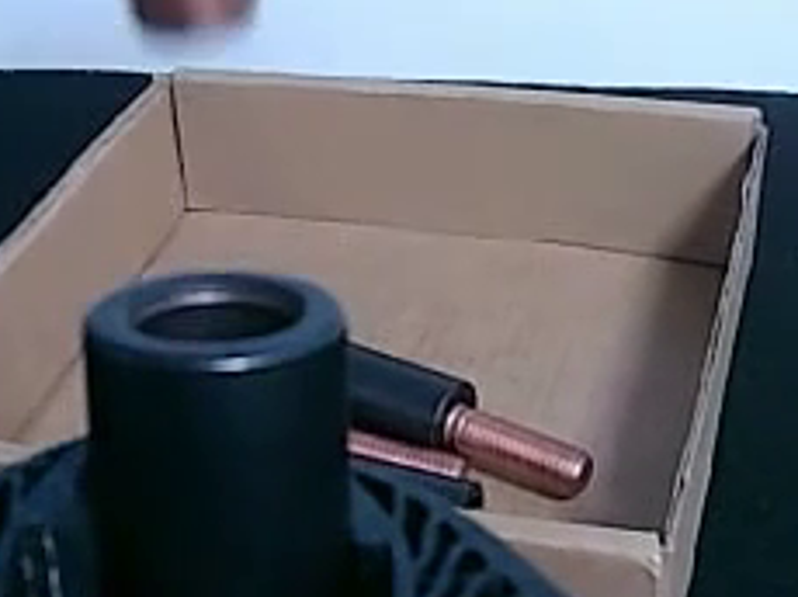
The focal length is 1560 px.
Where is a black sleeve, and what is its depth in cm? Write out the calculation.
Pixel: (213, 459)
Endpoints: (95, 536), (348, 536)
Apparent span = 348 − 95 = 253 px
True span ≈ 1.8 cm
Depth = focal length × true span / apparent span = 1560 × 1.8 / 253 = 11.1 cm
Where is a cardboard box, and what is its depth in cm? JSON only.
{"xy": [369, 196], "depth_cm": 40.7}
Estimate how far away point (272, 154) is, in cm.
41.3
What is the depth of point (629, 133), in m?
0.372
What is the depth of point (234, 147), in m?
0.417
